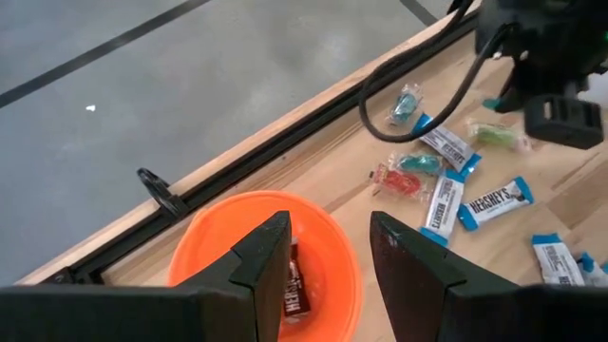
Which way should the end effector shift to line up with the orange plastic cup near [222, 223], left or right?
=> Going by the photo, left.
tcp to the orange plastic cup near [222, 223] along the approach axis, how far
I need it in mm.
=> 136 mm along the approach axis.
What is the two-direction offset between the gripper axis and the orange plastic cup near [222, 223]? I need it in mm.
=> Move 82 mm to the left and 75 mm down.
